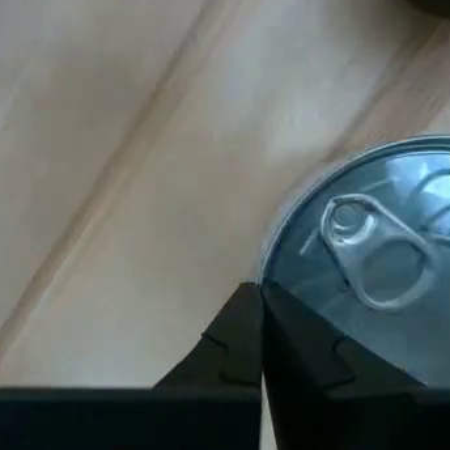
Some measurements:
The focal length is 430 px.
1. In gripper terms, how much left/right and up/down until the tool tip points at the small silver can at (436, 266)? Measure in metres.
Adjust 0.048 m to the right and 0.006 m up.
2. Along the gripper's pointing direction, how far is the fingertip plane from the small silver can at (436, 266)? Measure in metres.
0.007 m forward.
